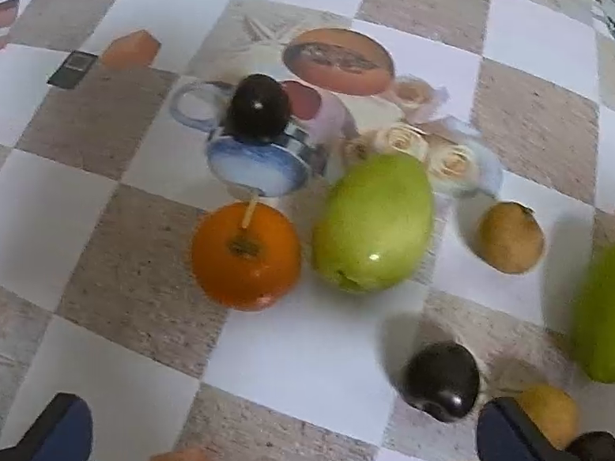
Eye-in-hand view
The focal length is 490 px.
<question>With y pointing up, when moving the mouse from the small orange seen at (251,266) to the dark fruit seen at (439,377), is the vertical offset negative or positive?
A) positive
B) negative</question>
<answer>B) negative</answer>
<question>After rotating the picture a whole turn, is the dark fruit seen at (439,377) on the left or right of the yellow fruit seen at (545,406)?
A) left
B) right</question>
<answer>A) left</answer>
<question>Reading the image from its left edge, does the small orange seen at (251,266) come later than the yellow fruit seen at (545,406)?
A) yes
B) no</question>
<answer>B) no</answer>
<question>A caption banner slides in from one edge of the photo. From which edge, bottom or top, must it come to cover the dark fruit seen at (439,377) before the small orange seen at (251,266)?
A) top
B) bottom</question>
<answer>B) bottom</answer>
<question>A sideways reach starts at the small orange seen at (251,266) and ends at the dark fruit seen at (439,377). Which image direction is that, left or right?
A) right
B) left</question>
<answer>A) right</answer>
